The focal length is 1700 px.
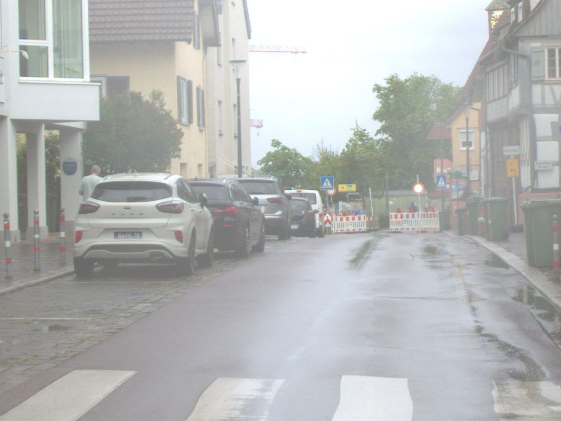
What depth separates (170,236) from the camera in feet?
80.7

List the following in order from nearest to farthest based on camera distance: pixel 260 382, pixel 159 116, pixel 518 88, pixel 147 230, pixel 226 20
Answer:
pixel 260 382 → pixel 147 230 → pixel 159 116 → pixel 226 20 → pixel 518 88

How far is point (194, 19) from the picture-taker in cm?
5572

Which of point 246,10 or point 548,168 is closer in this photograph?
point 548,168

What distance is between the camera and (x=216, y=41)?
6316 cm

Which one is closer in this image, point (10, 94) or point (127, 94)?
point (10, 94)

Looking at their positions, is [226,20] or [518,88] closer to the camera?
[226,20]

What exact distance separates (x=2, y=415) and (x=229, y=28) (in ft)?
176

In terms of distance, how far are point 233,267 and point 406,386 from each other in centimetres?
1520

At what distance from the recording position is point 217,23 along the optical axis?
63602mm

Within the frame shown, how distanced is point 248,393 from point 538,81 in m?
47.3

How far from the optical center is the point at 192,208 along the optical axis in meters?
24.7

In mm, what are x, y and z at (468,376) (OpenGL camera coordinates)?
(1418, -1239, -12775)

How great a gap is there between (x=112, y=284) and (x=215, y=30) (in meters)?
40.1

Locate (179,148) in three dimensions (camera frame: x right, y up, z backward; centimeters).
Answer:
(-284, 172, -4767)

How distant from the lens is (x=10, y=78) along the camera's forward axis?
3697 cm

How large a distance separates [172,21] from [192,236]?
31.8m

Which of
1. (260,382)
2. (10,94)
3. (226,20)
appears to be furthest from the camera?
(226,20)

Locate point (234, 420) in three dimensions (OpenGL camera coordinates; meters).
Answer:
(-0.29, -1.32, -10.79)

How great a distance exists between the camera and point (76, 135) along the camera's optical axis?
4716 cm

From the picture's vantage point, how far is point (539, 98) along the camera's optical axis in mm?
58108

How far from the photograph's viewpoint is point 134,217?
24642mm

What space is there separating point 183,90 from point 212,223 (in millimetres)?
30368
